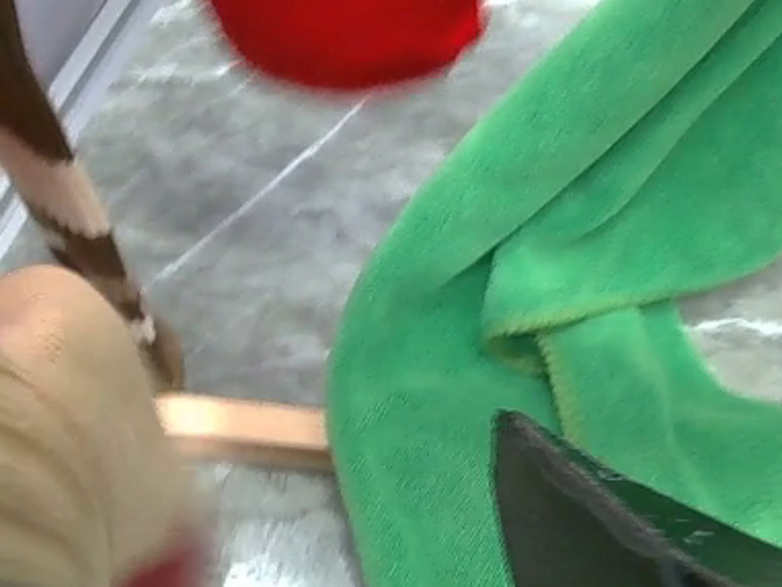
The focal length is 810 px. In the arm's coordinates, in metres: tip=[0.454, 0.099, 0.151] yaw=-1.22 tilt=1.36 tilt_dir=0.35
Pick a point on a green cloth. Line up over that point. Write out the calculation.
Green cloth: at (655, 161)
Spot straight below the gripper: (278, 567)
Gap right in the image: about 0.111 m
Gap up in the image: about 0.106 m
Image right, in the arm's axes = (cos(yaw), sin(yaw)) = (cos(-1.22), sin(-1.22)) = (0.344, -0.939)
Image up, in the arm's axes = (-sin(yaw), cos(yaw)) = (0.939, 0.344)
Move = gap right * image right + gap up * image up = 0.111 * (0.344, -0.939) + 0.106 * (0.939, 0.344) = (0.138, -0.068) m
New position = tip + move = (0.454, 0.099) + (0.138, -0.068) = (0.592, 0.031) m
Distance to move = sqrt(0.138^2 + (-0.068)^2) = 0.154 m
Lined up to begin with (within 0.02 m)? 0.154 >= 0.02, so no
